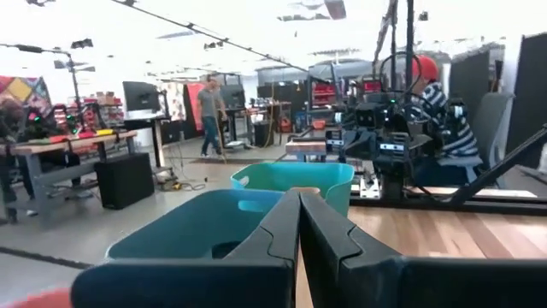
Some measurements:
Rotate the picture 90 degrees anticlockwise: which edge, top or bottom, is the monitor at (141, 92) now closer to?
Bottom.

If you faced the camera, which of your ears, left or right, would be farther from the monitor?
Left.

